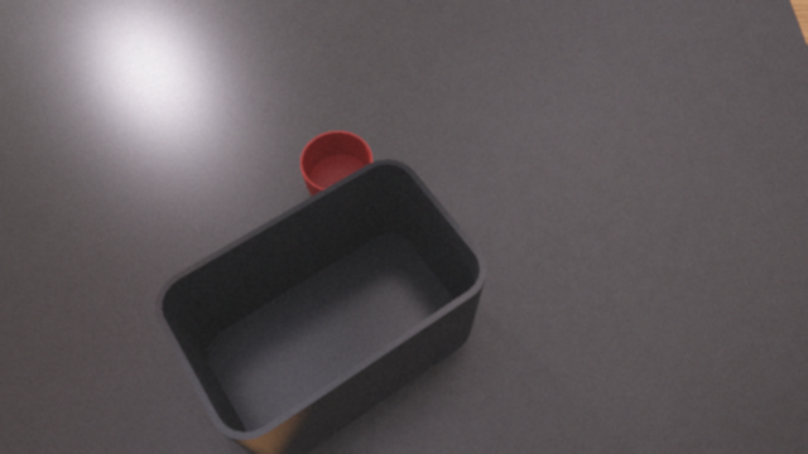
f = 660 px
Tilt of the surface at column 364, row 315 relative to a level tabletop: 0°
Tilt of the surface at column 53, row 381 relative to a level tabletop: 0°
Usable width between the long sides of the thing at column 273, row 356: 21.6 centimetres
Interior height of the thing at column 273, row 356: 20.5 centimetres
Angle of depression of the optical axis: 62°
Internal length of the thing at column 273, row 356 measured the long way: 35.8 centimetres
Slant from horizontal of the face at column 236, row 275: 90°
